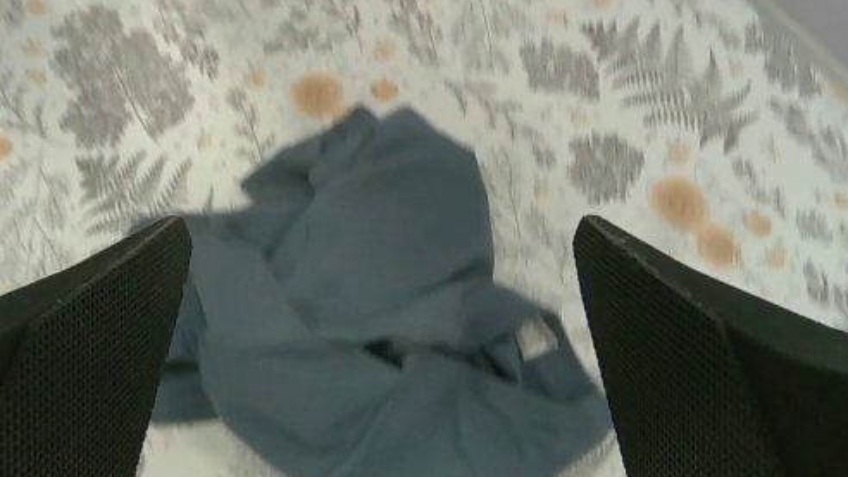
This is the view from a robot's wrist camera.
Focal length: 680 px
Input: I need to know whether the blue fabric @ (345, 334) is less than 50 centimeters from the hand's fingertips.
Output: Yes
